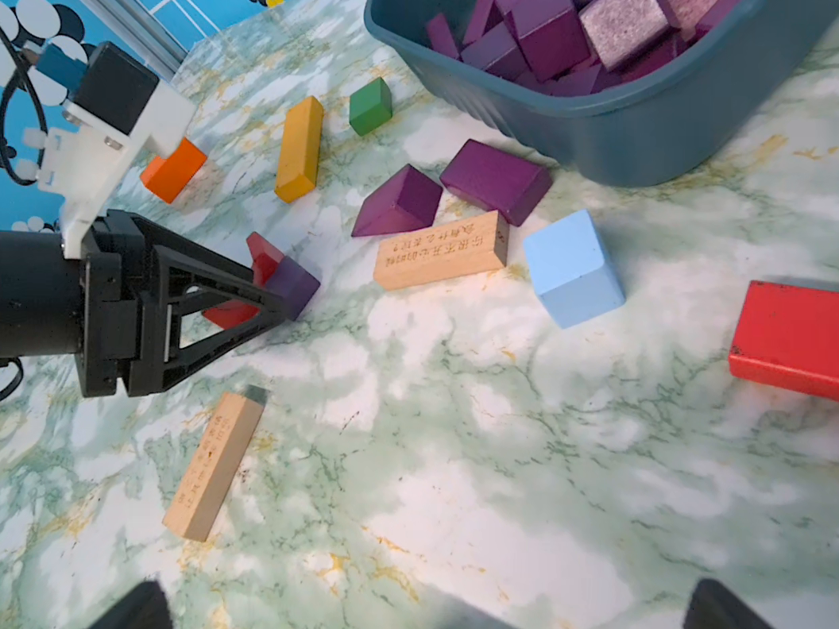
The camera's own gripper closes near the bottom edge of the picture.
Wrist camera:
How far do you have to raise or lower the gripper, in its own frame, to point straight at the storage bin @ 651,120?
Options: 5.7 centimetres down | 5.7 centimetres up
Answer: 5.7 centimetres up
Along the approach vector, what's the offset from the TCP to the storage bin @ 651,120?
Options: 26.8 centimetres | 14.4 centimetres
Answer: 14.4 centimetres
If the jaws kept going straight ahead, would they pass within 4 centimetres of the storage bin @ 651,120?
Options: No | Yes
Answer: No
